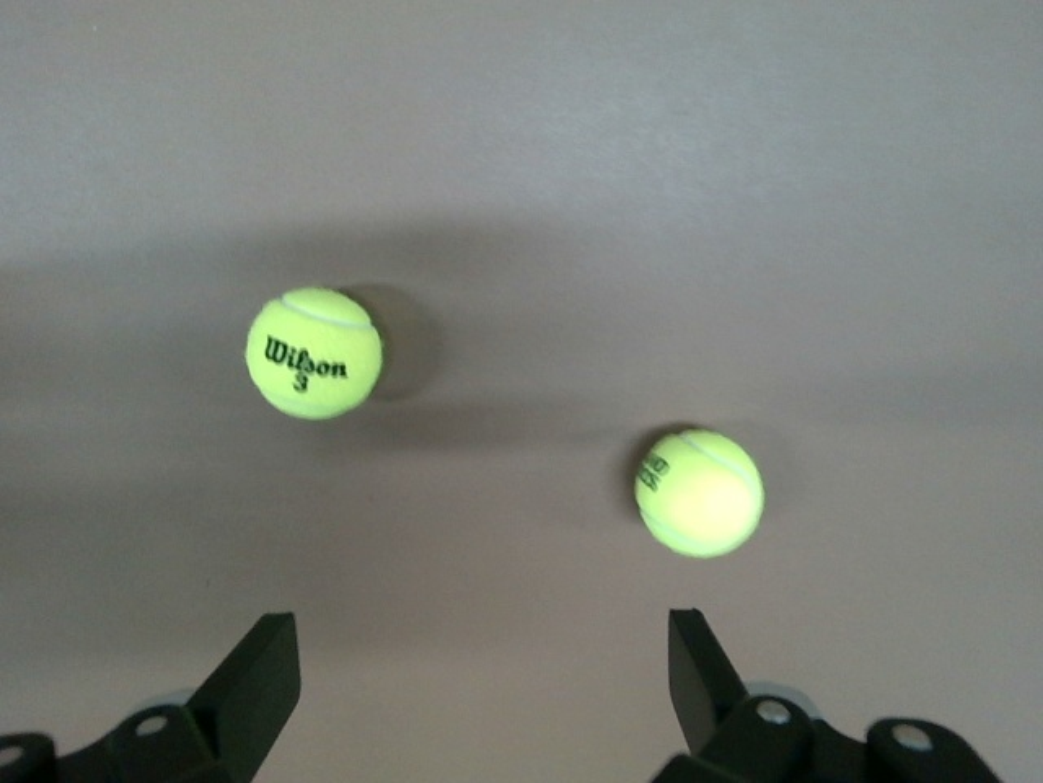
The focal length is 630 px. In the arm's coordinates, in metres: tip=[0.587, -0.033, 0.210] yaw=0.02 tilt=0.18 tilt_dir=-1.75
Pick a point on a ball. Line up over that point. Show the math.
Ball: at (313, 341)
Spot straight below the gripper: (515, 389)
Gap right in the picture ≈ -0.095 m
Gap up in the picture ≈ 0.042 m
Picture right, in the arm's axes = (cos(yaw), sin(yaw)) = (cos(0.02), sin(0.02)) = (1.000, 0.020)
Picture up, in the arm's axes = (-sin(yaw), cos(yaw)) = (-0.020, 1.000)
Move = gap right × picture right + gap up × picture up = -0.095 × (1.000, 0.020) + 0.042 × (-0.020, 1.000) = (-0.096, 0.040) m
New position = tip + move = (0.587, -0.033) + (-0.096, 0.040) = (0.491, 0.007) m
Length of the move = √((-0.096)² + 0.040²) = 0.104 m
Lined up before the move (within 0.02 m)? 0.104 ≥ 0.02, so no
